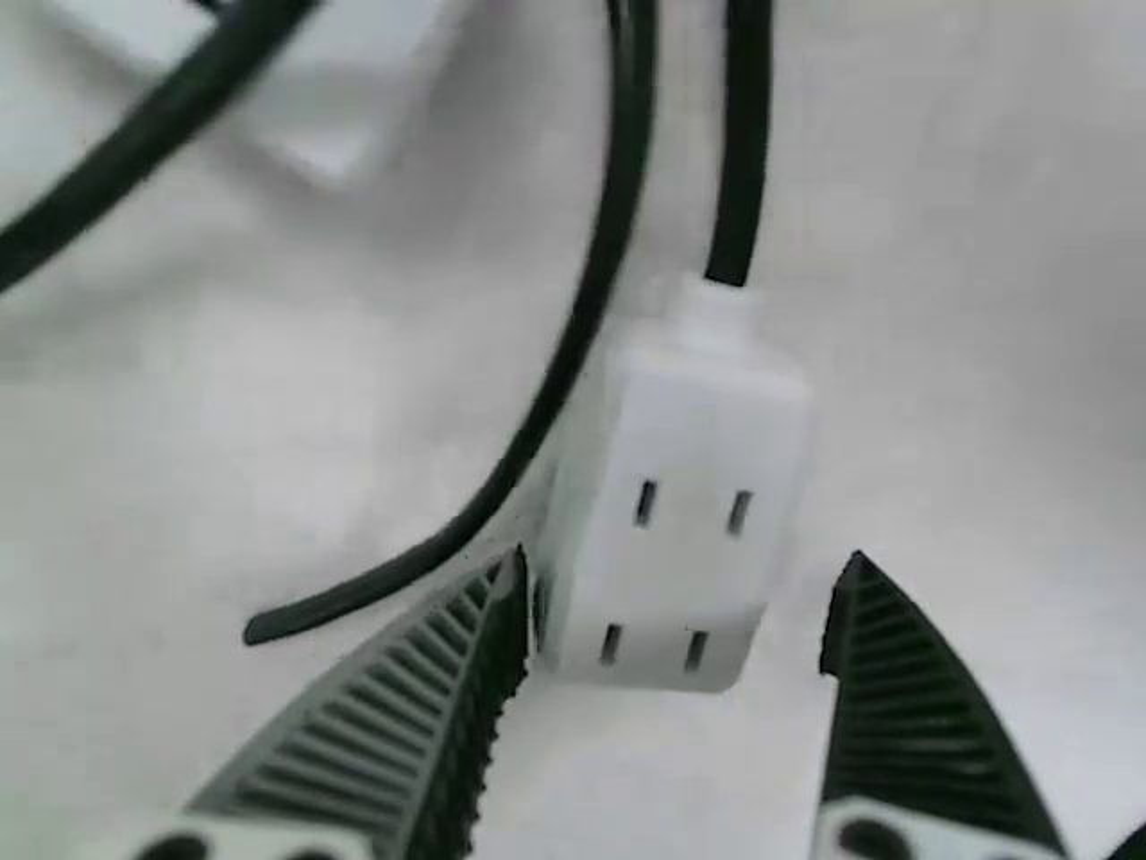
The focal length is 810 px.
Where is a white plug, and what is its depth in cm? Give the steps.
Position in the image: (686, 429)
Edge pixels: (559, 463), (791, 508)
Apparent span = sqrt((791 - 559)^2 + (508 - 463)^2) = 236 px
Physical span: about 3.3 cm
Depth = focal length * physical span / apparent span = 810 * 3.3 / 236 = 11.3 cm
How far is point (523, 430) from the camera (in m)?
0.114
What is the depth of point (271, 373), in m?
0.107
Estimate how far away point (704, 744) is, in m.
0.155
